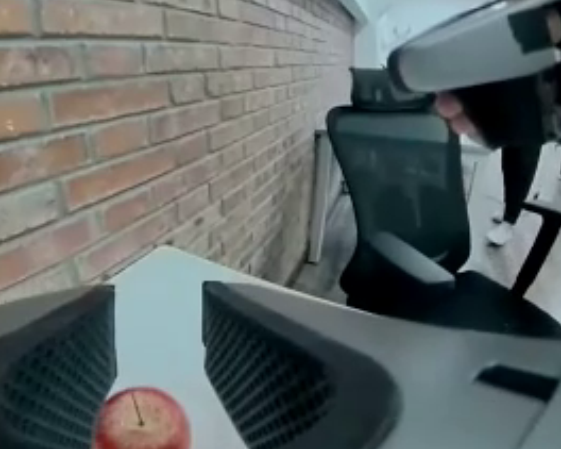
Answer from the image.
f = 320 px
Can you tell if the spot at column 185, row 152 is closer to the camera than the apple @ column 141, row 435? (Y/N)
N

